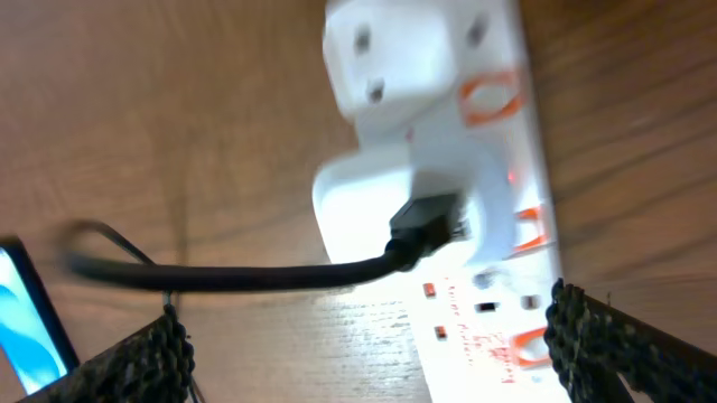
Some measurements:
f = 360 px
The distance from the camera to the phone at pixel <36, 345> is 295 mm.
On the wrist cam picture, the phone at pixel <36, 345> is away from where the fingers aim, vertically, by 160 mm down.
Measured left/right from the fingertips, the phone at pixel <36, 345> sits 262 mm left.
